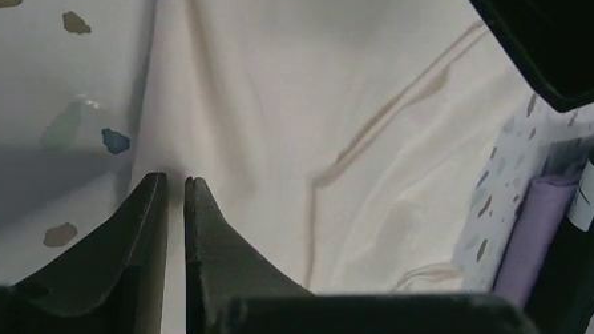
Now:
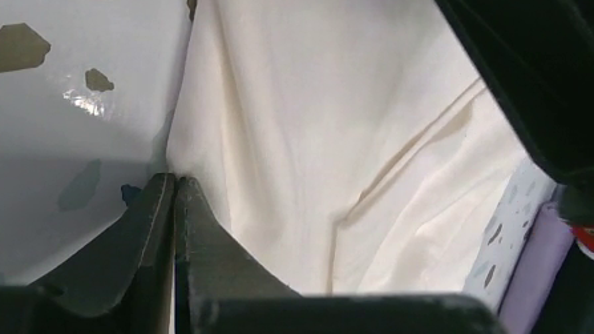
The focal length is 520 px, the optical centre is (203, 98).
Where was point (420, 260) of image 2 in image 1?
[405, 224]
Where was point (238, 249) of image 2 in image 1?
on the gripper
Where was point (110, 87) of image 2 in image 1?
[88, 30]
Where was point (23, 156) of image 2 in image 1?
[5, 93]
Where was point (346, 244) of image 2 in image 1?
[324, 204]
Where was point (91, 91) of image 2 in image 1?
[69, 33]
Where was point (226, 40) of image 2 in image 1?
out of view
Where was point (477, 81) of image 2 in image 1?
[455, 43]
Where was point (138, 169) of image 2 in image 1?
[118, 114]
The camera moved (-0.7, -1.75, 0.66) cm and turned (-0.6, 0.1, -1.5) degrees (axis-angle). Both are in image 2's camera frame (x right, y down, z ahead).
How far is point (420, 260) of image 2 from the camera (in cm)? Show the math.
In image 1: (405, 224)
Lens distortion: small
Without the rotation = (405, 224) rotated by (0.6, -0.1, 1.5) degrees = (400, 223)
Disparity in y = 223 - 260 = -37 px
Pixels from centre = 223 - 98 = 125 px
Depth = (focal length * move down - pixels from centre * move ahead) / disparity = (520 * (-1.75) - 125 * 0.66) / (-37) = (-910 - 82.5) / (-37) = -992.5 / (-37) = 26.8 cm
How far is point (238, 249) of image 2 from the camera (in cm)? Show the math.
In image 1: it moves with the camera, so can't triangulate
Depth: about 9.1 cm
